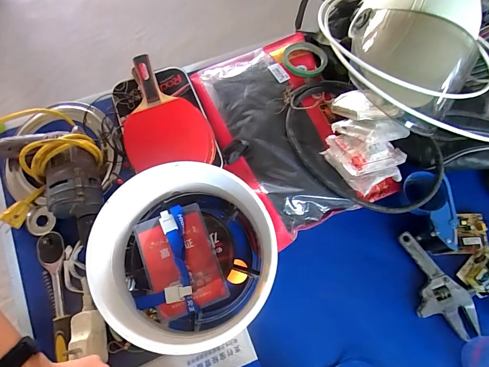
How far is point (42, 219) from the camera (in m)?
0.55
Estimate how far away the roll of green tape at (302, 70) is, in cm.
65.5
